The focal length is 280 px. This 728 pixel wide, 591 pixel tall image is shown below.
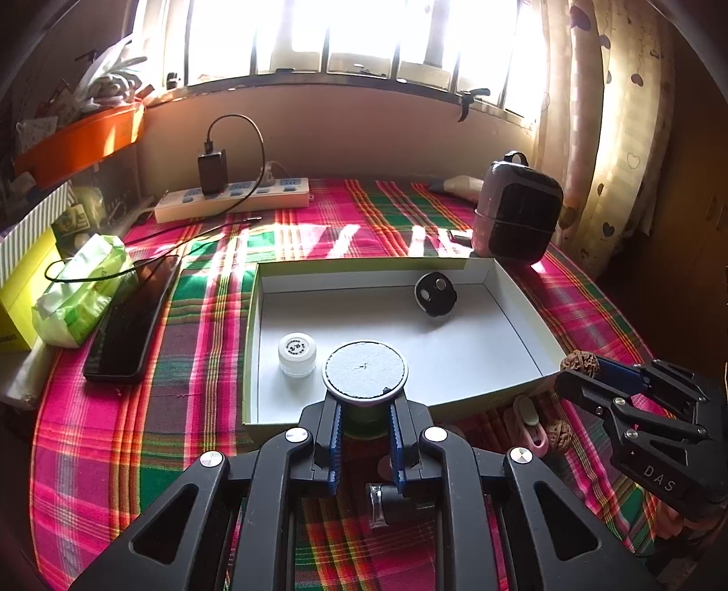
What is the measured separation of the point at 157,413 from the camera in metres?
0.151

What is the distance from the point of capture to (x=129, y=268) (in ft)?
0.707

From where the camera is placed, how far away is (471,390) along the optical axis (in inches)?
7.80

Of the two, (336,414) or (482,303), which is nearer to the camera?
(336,414)

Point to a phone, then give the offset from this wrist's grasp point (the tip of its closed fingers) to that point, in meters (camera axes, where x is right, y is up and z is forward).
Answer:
(129, 318), offset (-0.223, 0.025, 0.068)

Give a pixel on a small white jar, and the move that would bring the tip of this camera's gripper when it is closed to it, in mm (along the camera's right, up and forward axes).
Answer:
(297, 353), offset (-45, 4, 53)

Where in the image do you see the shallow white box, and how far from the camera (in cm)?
(519,313), 24.3 cm

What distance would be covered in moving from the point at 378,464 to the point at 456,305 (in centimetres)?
17.3

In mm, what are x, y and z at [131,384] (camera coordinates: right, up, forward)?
(-184, -60, 159)

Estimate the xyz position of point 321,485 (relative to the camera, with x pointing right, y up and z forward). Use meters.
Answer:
(-0.011, -0.047, 0.064)

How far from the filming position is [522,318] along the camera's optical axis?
0.239 metres

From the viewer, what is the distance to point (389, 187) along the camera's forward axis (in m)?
0.504

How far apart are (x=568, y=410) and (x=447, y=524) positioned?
221 millimetres

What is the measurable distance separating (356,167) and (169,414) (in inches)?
21.18

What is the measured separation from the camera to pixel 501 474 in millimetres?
61

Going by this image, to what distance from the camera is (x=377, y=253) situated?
321 millimetres

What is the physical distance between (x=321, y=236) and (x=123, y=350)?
0.253m

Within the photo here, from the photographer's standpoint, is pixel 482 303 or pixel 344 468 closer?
pixel 344 468

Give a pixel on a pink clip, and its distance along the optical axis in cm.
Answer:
[530, 423], 15.7 cm

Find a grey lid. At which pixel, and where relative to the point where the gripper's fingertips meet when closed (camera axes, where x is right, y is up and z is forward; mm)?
(364, 369), offset (0, 11, -24)

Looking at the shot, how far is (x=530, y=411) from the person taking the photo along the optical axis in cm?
16.5

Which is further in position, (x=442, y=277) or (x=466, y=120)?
(x=466, y=120)
